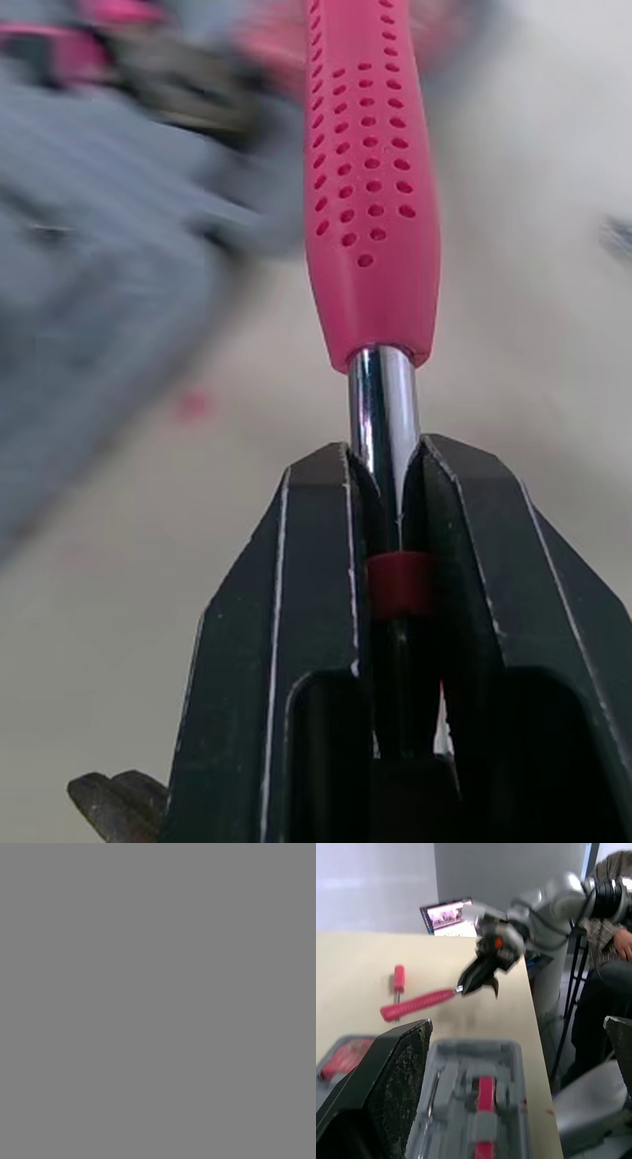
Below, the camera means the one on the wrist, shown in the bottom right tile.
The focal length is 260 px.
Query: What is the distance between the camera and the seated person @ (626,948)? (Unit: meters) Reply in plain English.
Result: The distance from the camera to the seated person @ (626,948) is 0.860 meters.
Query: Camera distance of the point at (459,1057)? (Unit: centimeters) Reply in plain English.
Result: The z-distance from the camera to the point at (459,1057) is 33.1 centimeters.
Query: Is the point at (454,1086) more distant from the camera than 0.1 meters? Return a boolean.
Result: True
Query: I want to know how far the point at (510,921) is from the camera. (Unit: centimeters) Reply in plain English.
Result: From where the picture was taken, the point at (510,921) is about 36.9 centimeters away.
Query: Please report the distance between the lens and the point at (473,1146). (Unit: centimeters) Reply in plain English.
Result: The depth of the point at (473,1146) is 23.0 centimeters.
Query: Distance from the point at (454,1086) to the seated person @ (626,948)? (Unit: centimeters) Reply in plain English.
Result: The point at (454,1086) lies at a distance from the seated person @ (626,948) of about 84.4 centimeters.
